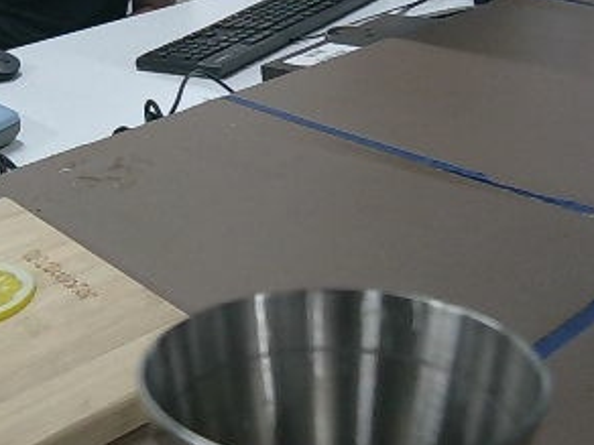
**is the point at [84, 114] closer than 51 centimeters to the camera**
no

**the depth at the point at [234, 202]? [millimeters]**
596 millimeters

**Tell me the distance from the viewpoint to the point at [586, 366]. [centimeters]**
41.8 centimeters

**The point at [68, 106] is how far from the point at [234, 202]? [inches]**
22.8 inches

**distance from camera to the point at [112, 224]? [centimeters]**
58.1 centimeters

